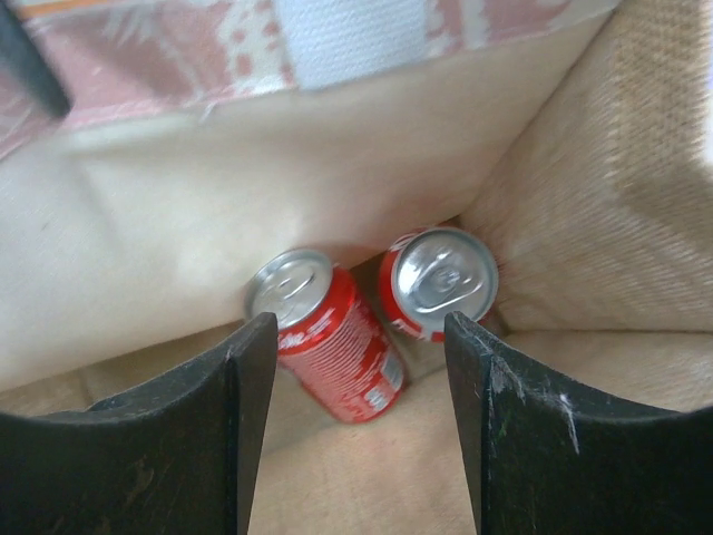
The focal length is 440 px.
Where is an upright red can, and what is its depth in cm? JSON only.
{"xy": [443, 278], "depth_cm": 22.4}
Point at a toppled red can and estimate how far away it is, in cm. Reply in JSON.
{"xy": [334, 341], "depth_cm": 22.7}
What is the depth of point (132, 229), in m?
0.169
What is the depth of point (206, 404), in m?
0.081
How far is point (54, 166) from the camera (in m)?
0.134
